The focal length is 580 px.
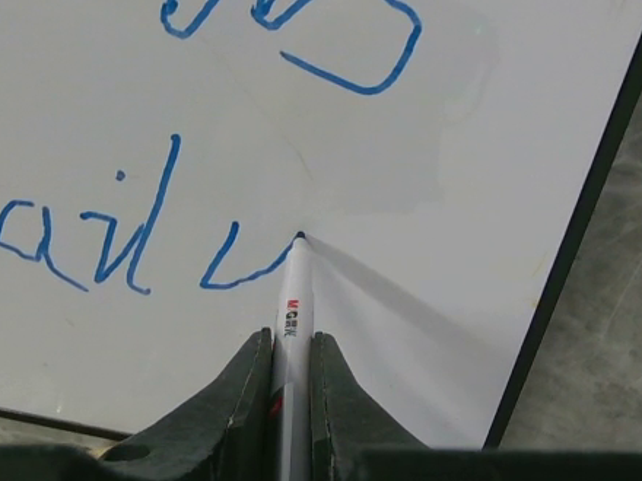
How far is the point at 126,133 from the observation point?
18.4 centimetres

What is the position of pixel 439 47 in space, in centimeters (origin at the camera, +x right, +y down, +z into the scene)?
(3.3, -5.3, 16.2)

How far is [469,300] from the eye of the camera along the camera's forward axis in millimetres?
194

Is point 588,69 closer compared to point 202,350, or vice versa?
point 588,69

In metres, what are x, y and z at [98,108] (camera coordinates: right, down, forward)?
(-0.070, -0.041, 0.182)

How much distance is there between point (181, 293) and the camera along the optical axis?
20.6 cm

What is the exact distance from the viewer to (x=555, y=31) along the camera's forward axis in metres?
0.155

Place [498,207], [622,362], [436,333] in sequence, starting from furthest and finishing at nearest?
[622,362] → [436,333] → [498,207]

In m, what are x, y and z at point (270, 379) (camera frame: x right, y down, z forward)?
(-0.012, 0.032, 0.130)

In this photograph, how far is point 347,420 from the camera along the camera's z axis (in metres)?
0.089

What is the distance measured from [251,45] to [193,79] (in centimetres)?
2.1

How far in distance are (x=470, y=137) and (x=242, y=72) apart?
70mm

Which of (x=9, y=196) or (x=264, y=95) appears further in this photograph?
(x=9, y=196)

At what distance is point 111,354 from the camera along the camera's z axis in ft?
0.726

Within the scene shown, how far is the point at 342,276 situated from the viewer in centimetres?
19.5

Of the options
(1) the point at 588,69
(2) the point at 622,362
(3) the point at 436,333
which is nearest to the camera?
(1) the point at 588,69

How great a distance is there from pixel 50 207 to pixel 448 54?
140mm

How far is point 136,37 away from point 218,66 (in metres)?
0.026

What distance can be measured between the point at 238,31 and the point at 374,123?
0.154 ft

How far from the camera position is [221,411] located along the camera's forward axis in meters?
0.092

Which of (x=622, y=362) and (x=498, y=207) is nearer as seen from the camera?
(x=498, y=207)

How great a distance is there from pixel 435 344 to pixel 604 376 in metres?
0.087

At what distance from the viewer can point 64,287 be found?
0.211 m
